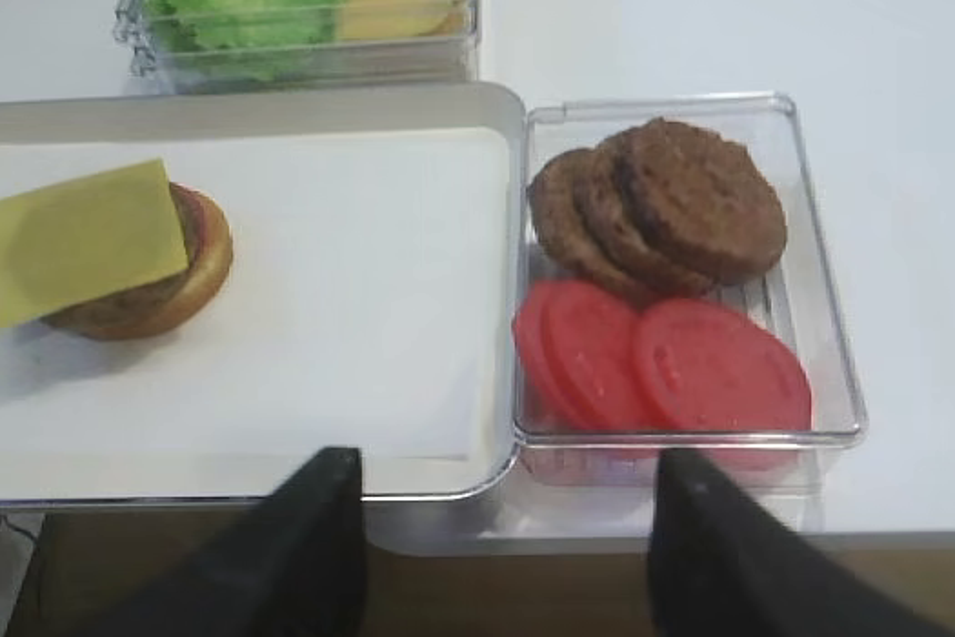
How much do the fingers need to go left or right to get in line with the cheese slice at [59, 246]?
Left 210 millimeters.
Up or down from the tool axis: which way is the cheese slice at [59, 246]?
Down.
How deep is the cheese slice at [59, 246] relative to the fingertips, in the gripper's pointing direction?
303 millimeters.
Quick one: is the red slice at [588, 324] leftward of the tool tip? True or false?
False.
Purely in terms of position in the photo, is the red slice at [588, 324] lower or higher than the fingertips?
Higher.
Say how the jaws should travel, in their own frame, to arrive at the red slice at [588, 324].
Right 35 millimeters, down 67 millimeters and forward 242 millimeters.
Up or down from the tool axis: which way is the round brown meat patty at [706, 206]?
Down.
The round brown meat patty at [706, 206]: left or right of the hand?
Right.
